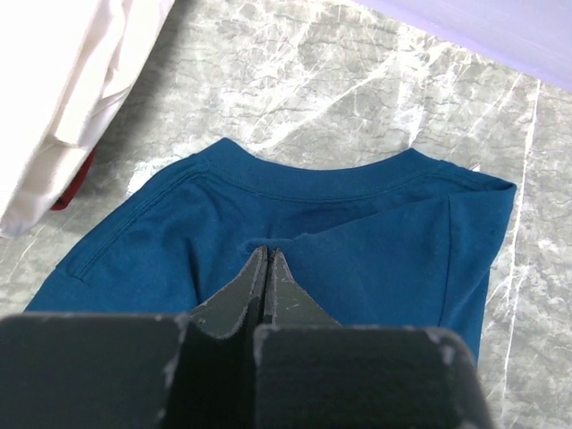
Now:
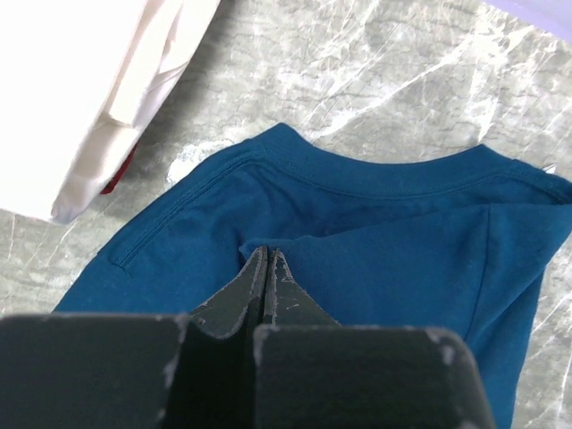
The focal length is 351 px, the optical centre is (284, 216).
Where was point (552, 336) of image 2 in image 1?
[492, 322]
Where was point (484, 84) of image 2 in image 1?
[410, 94]
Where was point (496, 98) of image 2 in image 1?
[422, 107]
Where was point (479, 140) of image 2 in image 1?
[409, 145]
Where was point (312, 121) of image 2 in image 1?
[254, 134]
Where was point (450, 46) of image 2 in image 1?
[376, 63]
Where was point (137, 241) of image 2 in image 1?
[93, 253]
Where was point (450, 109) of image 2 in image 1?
[381, 118]
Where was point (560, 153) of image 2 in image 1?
[484, 153]
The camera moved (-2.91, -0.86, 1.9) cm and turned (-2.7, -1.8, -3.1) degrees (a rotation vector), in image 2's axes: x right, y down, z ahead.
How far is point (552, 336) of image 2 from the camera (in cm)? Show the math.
Match in image 1: (492, 322)
Lens distortion: small
With the camera's turn undone = (492, 322) rotated by (2.7, 1.8, 3.1) degrees = (498, 317)
Shift in x = 498 − 552 = -54 px
Pixels from centre = 498 − 284 = 214 px
Depth = (focal length × move right − pixels from centre × move ahead) / shift = (351 × (-2.91) − 214 × 1.9) / (-54) = (-1021.41 − 406.6) / (-54) = -1428.01 / (-54) = 26.4 cm
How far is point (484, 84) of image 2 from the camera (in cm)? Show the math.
Match in image 1: (410, 94)
Lens distortion: small
With the camera's turn undone = (410, 94) rotated by (2.7, 1.8, 3.1) degrees = (432, 81)
Shift in x = 432 − 484 = -52 px
Pixels from centre = 432 − 284 = 148 px
Depth = (focal length × move right − pixels from centre × move ahead) / shift = (351 × (-2.91) − 148 × 1.9) / (-52) = (-1021.41 − 281.2) / (-52) = -1302.61 / (-52) = 25.1 cm
